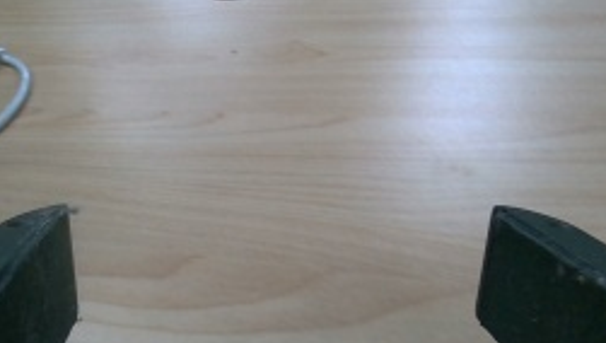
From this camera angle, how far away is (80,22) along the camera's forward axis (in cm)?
38.4

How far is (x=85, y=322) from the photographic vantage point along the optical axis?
19.2 cm

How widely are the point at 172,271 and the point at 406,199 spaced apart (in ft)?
0.34

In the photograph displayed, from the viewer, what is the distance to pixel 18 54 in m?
0.36

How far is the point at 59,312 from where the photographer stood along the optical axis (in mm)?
82

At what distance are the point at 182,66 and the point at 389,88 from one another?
12.7 cm

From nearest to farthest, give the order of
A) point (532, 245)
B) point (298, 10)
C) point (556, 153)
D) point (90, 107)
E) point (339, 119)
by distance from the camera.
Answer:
point (532, 245) → point (556, 153) → point (339, 119) → point (90, 107) → point (298, 10)

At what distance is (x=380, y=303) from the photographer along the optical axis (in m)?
0.19

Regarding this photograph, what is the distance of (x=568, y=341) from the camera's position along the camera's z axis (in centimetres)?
7.9

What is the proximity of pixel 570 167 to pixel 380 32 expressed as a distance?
14.3 cm

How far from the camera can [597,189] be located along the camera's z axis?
22.5cm

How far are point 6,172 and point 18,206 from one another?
31 mm

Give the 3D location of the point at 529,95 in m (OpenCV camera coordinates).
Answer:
(0.109, -0.036, 0.274)

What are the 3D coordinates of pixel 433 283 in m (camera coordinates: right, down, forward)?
(0.047, 0.041, 0.197)

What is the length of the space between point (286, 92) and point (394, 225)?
0.361 feet

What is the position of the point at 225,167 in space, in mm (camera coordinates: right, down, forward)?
(-38, -2, 252)

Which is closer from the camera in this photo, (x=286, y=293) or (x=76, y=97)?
(x=286, y=293)

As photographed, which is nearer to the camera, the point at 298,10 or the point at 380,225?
the point at 380,225

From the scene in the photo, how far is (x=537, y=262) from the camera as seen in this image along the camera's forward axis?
0.09 meters

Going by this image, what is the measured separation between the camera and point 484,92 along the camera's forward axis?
0.28 m

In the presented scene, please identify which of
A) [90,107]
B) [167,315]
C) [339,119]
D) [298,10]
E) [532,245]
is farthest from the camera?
[298,10]

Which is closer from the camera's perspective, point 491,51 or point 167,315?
point 167,315

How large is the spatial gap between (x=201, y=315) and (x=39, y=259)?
12.3 centimetres
